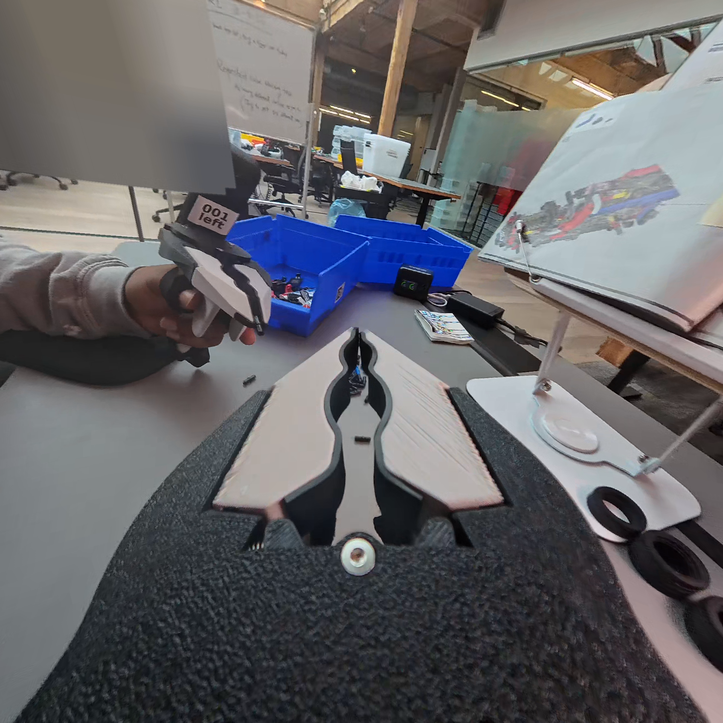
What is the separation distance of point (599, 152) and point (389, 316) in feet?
1.138

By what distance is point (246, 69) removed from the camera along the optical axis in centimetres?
185.4

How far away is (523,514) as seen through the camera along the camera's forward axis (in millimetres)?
62

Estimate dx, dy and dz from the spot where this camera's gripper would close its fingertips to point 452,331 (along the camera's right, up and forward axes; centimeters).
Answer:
(16.2, 4.0, 38.7)

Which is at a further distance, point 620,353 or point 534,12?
point 534,12

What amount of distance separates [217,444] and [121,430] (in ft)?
0.857

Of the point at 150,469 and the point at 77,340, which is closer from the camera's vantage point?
the point at 150,469

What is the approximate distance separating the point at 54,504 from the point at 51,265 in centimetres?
24.4

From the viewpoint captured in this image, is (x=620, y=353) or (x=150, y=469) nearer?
(x=150, y=469)

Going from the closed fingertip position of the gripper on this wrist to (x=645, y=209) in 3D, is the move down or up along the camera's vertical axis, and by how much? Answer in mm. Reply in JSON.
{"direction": "up", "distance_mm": 116}

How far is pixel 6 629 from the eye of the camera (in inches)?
6.22

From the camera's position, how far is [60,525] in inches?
7.89

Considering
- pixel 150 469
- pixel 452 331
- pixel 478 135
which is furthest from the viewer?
pixel 478 135

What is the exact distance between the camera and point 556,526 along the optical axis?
2.37 inches

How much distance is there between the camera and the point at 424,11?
4.648 meters

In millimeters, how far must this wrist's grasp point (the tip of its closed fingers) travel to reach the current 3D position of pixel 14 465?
284

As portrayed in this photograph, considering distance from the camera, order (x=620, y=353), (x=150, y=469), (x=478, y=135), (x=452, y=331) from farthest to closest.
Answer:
(x=478, y=135) > (x=620, y=353) > (x=452, y=331) > (x=150, y=469)

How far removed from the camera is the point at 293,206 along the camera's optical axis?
8.039ft

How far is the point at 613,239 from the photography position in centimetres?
27.1

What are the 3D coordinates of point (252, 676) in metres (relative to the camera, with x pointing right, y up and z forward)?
(-0.014, -0.041, 0.040)

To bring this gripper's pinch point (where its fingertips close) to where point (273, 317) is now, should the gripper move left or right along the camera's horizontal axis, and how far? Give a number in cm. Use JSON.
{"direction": "left", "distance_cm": 12.7}

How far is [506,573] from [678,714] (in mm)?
23

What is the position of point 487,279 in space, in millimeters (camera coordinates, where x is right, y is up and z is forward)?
(1476, 960, 3554)

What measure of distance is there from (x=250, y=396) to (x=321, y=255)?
1.382 feet

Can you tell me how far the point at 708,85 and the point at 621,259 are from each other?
16.9 cm

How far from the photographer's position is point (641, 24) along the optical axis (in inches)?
114.51

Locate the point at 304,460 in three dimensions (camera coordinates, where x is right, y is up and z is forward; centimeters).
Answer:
(-1.4, -2.4, 7.3)
